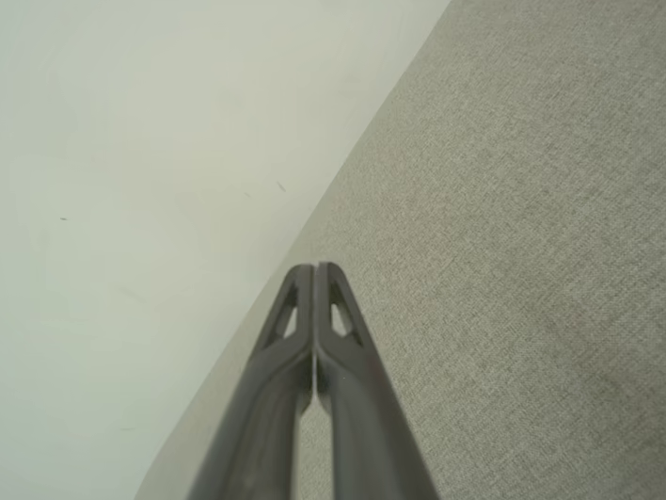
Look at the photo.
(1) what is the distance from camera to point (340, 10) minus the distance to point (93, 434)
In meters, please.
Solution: -0.195
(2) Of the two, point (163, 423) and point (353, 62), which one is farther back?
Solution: point (163, 423)
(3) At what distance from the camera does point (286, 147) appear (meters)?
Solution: 0.592
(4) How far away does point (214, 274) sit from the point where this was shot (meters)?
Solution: 0.652
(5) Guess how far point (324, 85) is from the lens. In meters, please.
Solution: 0.573
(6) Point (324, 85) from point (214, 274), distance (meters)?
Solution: 0.296
